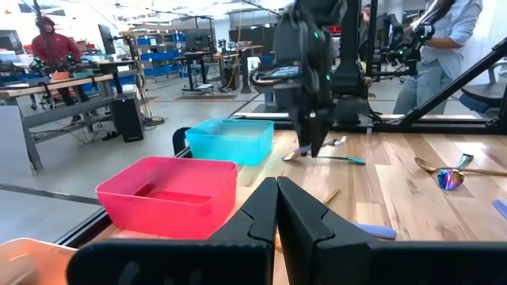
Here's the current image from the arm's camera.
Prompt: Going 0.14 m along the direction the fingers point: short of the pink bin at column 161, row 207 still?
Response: Yes.

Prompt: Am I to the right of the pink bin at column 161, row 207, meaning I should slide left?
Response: Yes.

